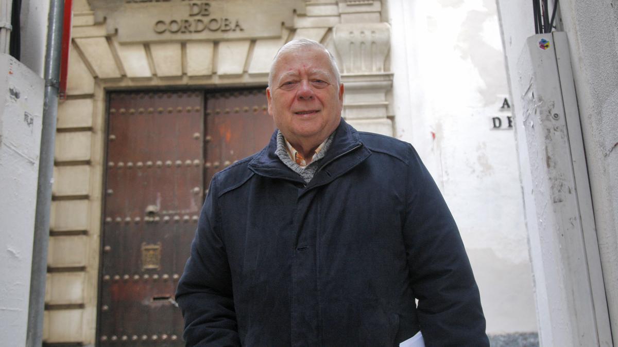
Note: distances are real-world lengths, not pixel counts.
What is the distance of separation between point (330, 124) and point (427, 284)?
64 centimetres

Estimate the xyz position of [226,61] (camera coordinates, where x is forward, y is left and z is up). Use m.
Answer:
(5.47, 0.89, 1.21)

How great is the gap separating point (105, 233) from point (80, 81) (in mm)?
1664

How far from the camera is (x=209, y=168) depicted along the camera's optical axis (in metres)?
5.46

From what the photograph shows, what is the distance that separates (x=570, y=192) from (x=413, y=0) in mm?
3920

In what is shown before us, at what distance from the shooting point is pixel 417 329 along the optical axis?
62.9 inches

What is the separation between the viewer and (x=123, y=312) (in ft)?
16.7

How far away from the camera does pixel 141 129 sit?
5492 mm

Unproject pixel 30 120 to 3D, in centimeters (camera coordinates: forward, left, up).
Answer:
(298, 164, 31)

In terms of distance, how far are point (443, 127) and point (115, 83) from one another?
11.7ft

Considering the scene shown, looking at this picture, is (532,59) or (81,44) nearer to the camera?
(532,59)

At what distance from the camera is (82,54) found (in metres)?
5.49

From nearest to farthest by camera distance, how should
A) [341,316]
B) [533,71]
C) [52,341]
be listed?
[341,316], [533,71], [52,341]

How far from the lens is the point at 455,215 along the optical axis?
5.12 metres

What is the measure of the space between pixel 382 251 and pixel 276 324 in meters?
0.40

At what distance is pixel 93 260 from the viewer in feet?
16.8

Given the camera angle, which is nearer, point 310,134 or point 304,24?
point 310,134

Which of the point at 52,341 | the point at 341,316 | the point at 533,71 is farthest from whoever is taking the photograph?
the point at 52,341

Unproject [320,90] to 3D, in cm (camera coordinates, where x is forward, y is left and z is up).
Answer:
(180, -4, 30)

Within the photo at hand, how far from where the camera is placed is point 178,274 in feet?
16.9

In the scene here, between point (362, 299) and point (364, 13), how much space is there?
15.0ft

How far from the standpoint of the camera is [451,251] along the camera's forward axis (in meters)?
1.56

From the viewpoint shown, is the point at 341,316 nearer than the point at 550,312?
Yes
